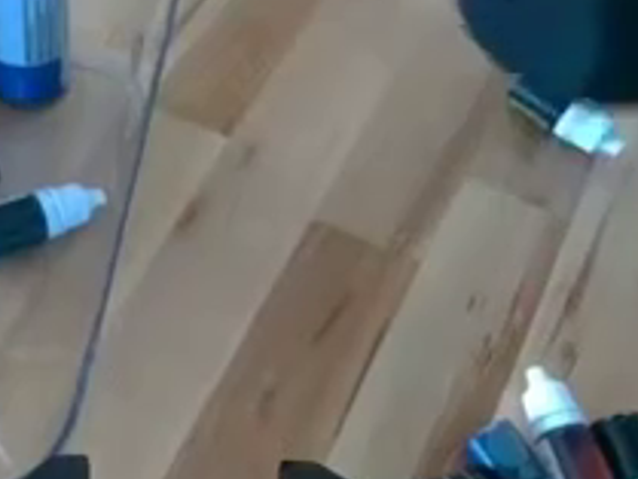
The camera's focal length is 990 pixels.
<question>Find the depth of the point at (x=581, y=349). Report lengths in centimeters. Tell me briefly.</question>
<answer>The distance between the lens and the point at (x=581, y=349) is 38.0 cm.</answer>
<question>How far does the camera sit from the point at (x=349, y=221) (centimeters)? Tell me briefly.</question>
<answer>The depth of the point at (x=349, y=221) is 39.4 cm.</answer>
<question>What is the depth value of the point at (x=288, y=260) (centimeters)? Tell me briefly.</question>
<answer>The point at (x=288, y=260) has a depth from the camera of 37.7 cm.</answer>
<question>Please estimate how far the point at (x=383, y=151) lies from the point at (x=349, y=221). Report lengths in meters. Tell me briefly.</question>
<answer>The estimated distance from the point at (x=349, y=221) to the point at (x=383, y=151) is 0.040 m.</answer>
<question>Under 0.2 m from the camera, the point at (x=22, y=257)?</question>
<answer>No.</answer>
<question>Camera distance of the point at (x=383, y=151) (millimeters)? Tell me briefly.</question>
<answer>In camera coordinates, the point at (x=383, y=151) has a depth of 418 mm.</answer>
